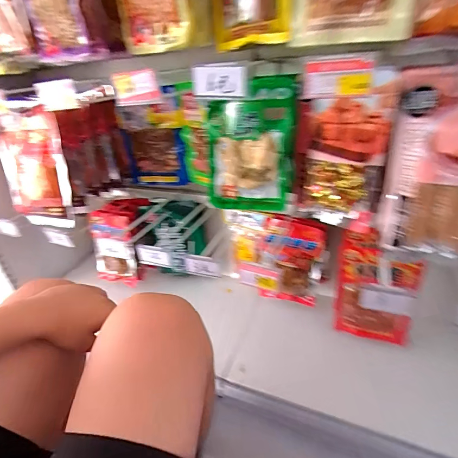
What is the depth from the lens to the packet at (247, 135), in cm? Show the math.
Edge pixels: (254, 76), (248, 210)
Actual span parallel to the image plane ≈ 23.3 cm
Apparent span = sqrt((254 - 248)^2 + (210 - 76)^2) = 134 px
Focal length ≈ 310 px
Depth = focal length * actual span / apparent span = 310 * 23.3 / 134 = 53.9 cm
